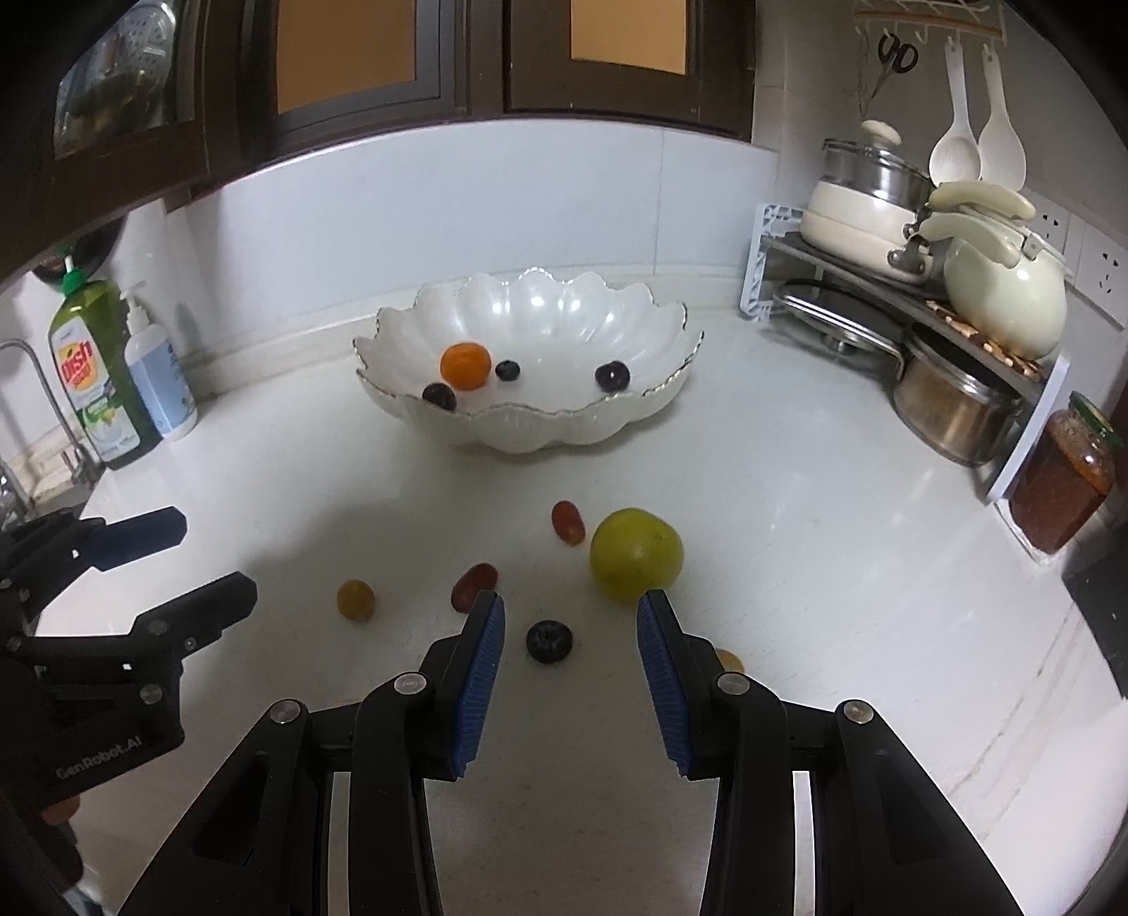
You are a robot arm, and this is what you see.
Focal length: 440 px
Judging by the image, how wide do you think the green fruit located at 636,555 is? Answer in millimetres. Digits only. 47
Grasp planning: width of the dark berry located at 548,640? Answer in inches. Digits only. 0.9
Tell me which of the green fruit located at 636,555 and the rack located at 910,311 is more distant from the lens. rack
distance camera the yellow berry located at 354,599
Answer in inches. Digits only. 8.1
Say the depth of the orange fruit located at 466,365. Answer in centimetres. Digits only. 34.8
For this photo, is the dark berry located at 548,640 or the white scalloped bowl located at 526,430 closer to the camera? dark berry
